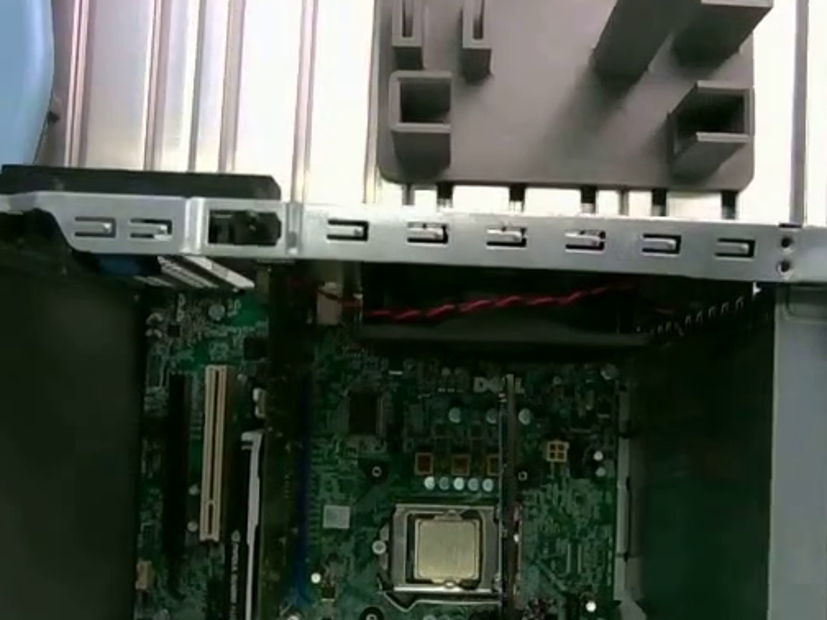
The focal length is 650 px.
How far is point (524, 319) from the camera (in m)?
0.195
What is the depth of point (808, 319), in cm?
20.1
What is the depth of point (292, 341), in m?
0.293
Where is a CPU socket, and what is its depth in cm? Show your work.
Position in the image: (442, 545)
Opposite edges: (443, 506), (443, 594)
Size in pixels = 594 - 506 = 88 px
True size: about 4.5 cm
Depth = focal length * true size / size in pixels = 650 * 4.5 / 88 = 33.2 cm
